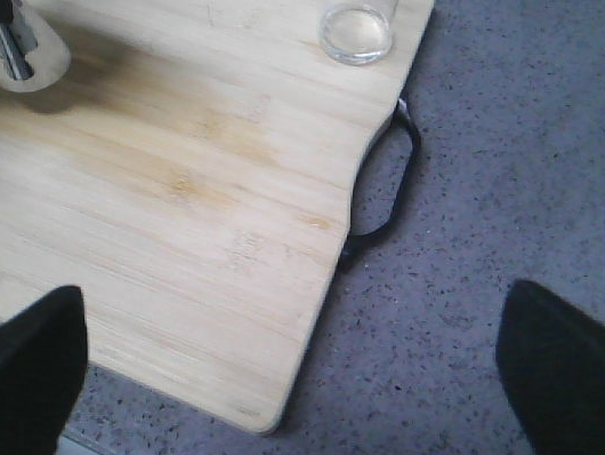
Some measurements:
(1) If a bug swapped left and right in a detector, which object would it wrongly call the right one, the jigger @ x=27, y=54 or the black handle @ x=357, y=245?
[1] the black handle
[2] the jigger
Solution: [2]
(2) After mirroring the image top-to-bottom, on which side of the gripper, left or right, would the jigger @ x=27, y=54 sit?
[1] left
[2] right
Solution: [1]
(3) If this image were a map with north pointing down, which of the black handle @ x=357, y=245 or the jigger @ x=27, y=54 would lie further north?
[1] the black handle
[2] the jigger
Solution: [1]
